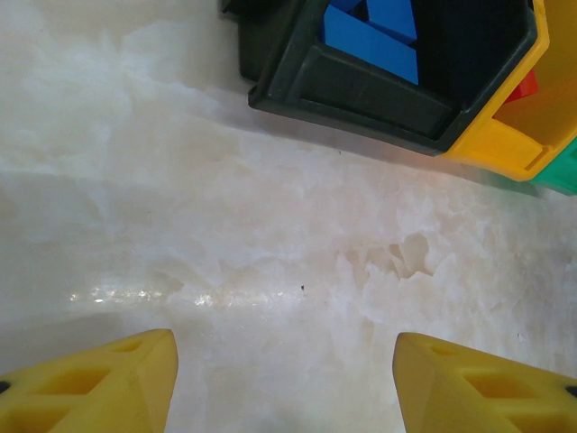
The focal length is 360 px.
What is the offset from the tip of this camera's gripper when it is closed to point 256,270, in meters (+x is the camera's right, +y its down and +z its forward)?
(-0.012, -0.013, 0.055)

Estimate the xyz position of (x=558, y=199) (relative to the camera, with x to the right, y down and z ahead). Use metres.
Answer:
(0.308, -0.022, 0.391)

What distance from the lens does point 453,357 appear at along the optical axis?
7.5 cm

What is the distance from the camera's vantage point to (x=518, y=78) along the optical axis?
17.0 cm

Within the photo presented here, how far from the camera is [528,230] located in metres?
0.330

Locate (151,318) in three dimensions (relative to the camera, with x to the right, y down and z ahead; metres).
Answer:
(-0.045, 0.034, 0.121)

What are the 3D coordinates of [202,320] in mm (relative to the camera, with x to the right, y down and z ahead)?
(-30, 38, 132)

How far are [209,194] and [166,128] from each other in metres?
0.029

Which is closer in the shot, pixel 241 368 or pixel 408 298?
pixel 241 368

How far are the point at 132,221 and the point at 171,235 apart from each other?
0.048 ft

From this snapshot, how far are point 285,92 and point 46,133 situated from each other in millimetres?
78

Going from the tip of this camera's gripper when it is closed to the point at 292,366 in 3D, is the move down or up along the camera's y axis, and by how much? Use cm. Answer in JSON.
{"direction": "down", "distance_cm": 2.9}

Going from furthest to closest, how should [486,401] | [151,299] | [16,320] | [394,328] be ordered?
[394,328]
[151,299]
[16,320]
[486,401]

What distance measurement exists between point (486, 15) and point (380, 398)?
19.7 cm

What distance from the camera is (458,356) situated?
75 millimetres

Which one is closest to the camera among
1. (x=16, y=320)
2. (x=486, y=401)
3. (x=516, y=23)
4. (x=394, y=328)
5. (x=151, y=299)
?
(x=486, y=401)

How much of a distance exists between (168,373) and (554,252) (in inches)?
16.26

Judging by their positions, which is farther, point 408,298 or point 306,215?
point 408,298

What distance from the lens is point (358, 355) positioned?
0.177 meters

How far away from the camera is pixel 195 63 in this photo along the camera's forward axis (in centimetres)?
14.4

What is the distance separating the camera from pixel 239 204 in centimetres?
14.8

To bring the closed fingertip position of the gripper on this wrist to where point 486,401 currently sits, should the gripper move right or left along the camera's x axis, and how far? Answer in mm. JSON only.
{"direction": "right", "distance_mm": 34}

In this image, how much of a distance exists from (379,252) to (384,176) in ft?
0.149

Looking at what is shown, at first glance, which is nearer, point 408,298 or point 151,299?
point 151,299

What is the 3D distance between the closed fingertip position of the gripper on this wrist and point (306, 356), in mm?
70

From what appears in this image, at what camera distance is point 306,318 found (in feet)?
0.527

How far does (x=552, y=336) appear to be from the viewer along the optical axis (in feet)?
1.079
